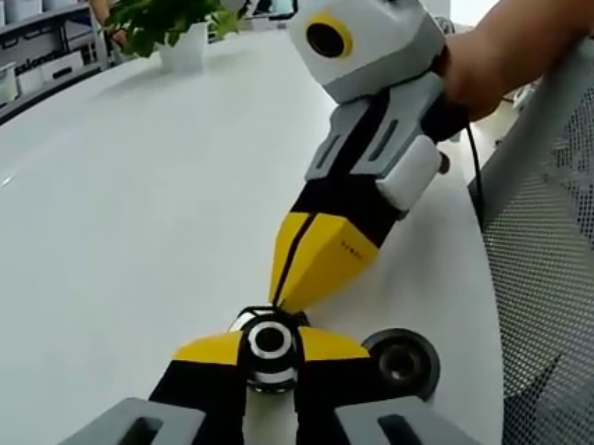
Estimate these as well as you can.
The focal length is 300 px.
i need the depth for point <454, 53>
Around 5.8 inches

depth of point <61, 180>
Around 10.8 inches

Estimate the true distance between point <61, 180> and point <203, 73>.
Around 18.3 inches

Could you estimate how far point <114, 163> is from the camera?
Around 11.6 inches

